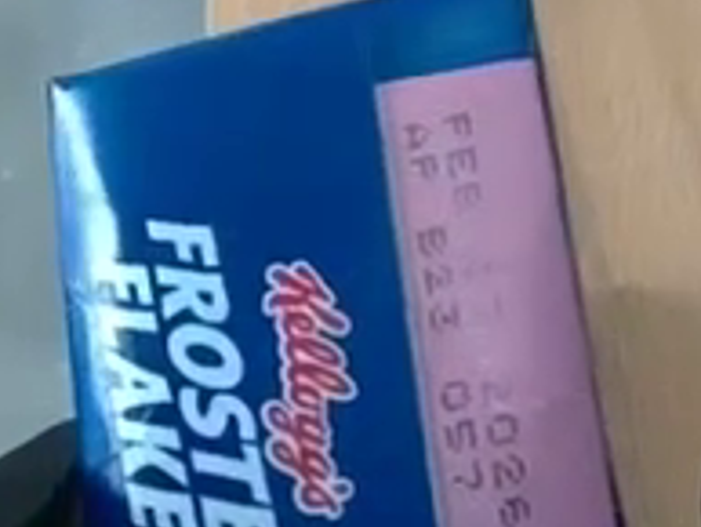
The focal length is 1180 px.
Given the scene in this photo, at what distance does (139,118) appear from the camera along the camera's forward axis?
0.094 m

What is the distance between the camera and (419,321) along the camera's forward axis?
0.293 feet

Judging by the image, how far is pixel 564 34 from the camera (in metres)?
0.215

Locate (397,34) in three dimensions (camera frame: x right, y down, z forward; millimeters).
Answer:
(4, -18, 93)

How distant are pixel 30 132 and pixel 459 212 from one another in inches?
60.78

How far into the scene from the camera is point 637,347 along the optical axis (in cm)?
19.7

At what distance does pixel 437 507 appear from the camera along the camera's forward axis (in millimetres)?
87

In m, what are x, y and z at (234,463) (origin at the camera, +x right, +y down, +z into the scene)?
(-0.009, 0.015, 0.088)

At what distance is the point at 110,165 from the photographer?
9.4 cm

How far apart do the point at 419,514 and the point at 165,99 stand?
3.8 cm

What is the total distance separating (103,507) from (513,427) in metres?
0.032

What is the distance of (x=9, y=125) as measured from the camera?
157.9 cm

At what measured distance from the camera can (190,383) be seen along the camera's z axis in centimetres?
9.0

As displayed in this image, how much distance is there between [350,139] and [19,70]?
1588mm

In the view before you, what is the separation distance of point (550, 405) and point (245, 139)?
3.1 centimetres

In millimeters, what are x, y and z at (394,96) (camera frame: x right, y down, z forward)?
(3, -13, 92)

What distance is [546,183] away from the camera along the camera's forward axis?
0.089 metres
